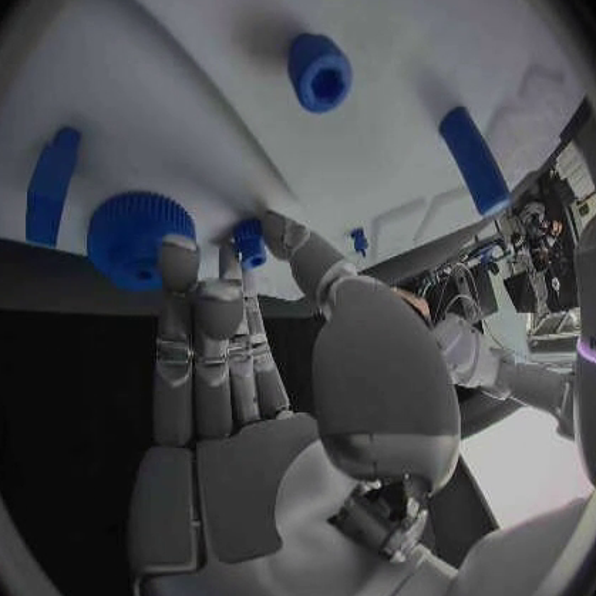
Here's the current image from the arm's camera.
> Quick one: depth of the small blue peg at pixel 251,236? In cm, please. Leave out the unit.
11.4
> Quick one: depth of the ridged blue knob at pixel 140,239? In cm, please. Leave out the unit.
6.7
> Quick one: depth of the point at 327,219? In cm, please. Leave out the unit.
14.5
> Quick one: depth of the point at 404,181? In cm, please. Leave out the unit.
11.6
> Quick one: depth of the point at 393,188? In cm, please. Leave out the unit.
12.4
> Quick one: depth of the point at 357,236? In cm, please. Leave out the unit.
17.3
